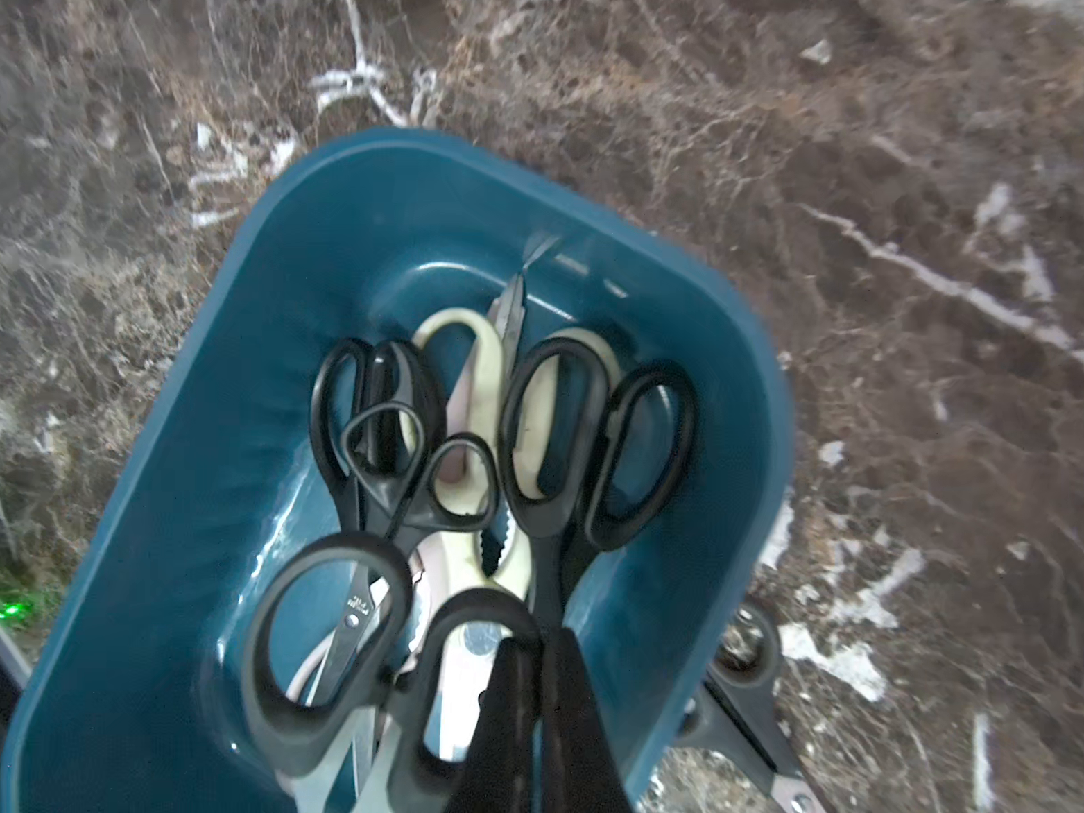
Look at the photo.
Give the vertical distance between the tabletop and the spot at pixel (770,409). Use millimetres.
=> 66 millimetres
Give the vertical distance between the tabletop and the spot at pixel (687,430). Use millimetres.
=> 15 millimetres
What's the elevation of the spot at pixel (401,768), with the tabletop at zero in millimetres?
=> 94 millimetres
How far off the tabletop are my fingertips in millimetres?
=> 93 millimetres
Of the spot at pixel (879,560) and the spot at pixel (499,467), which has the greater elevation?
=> The spot at pixel (499,467)
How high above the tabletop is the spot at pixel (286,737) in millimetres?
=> 94 millimetres
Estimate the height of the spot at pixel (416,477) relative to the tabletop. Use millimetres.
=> 40 millimetres
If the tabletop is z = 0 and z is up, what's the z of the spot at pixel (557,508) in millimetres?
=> 28 millimetres
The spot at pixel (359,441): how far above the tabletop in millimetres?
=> 35 millimetres
